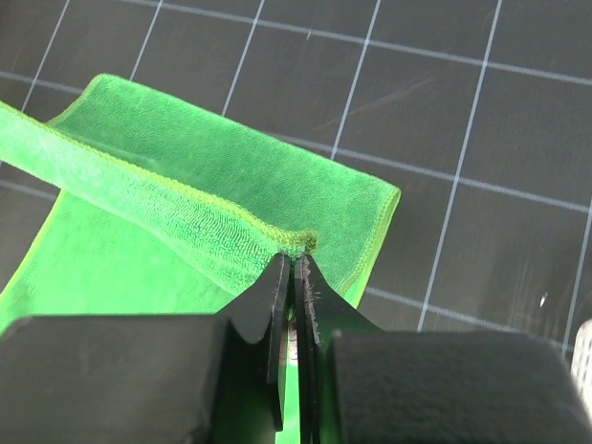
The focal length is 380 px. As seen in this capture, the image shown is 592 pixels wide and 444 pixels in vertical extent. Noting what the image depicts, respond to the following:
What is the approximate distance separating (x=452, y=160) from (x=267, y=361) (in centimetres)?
28.4

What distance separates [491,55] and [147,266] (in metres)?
0.353

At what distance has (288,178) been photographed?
1.040 feet

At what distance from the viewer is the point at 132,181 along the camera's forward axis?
0.171 meters

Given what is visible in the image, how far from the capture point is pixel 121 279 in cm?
33.2

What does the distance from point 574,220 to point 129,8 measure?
17.97 inches

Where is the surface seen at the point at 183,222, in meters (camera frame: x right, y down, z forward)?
(-0.049, 0.000, 0.163)

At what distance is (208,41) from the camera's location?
1.187 ft

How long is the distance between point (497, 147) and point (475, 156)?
1.9cm

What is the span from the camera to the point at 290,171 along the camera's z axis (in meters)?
0.318

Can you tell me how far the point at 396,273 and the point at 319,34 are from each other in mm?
228

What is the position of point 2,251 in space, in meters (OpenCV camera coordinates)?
(-0.278, 0.028, 0.353)

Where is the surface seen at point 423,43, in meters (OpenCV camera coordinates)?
(0.114, -0.160, 0.332)

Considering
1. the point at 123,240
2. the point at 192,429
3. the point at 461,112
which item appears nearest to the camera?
the point at 192,429

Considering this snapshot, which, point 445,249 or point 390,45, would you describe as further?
point 390,45

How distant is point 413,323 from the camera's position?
0.293 m

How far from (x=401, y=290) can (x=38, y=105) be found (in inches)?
15.44

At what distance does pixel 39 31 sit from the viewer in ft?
1.285

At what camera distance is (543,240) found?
290 mm

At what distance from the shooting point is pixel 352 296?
30.1 cm

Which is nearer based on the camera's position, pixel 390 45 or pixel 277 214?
pixel 277 214

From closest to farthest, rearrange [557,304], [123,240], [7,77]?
[557,304], [123,240], [7,77]

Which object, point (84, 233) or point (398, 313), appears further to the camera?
point (84, 233)
